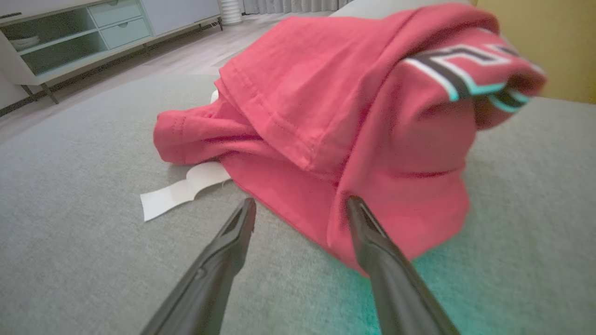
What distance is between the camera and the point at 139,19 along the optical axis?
6.032ft

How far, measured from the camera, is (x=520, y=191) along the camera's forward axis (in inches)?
5.33

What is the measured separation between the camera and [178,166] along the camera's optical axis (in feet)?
0.626

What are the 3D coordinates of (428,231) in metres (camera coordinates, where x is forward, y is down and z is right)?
(0.104, 0.021, 0.059)

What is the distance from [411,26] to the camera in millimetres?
92

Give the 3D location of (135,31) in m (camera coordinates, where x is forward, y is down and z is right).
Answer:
(1.840, -1.282, -1.346)

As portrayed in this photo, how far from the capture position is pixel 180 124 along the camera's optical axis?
0.498ft

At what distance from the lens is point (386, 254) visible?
0.074 metres

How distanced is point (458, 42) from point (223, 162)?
0.153m

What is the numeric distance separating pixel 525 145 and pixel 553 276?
11.0 centimetres

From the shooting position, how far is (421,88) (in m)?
0.081

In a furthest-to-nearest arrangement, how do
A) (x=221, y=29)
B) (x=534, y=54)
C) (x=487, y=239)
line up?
(x=221, y=29) > (x=534, y=54) > (x=487, y=239)

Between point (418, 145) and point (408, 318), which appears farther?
point (418, 145)

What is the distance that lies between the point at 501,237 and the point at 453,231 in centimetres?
3.2

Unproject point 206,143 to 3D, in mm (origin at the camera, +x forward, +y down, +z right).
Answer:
(164, -31, -65)

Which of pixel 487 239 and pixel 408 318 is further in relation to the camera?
pixel 487 239

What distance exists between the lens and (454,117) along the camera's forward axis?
87 millimetres

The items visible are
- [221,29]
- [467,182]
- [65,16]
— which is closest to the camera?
[467,182]

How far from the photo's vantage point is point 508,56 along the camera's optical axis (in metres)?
0.074

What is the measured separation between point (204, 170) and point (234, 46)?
231.6cm

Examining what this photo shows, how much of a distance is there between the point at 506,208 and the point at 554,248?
0.028 meters

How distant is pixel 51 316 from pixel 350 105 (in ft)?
0.639

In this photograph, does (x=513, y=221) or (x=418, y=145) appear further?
(x=513, y=221)
